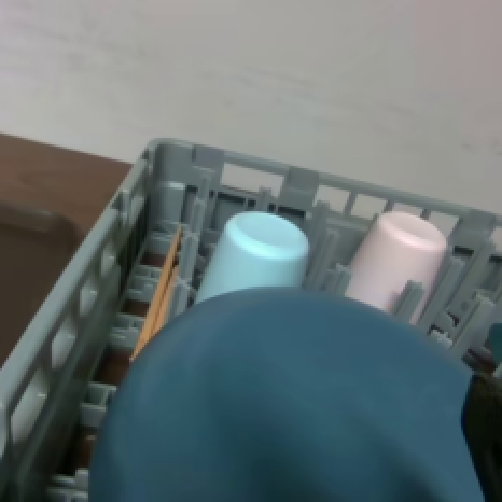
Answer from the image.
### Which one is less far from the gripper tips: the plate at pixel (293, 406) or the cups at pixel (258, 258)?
plate

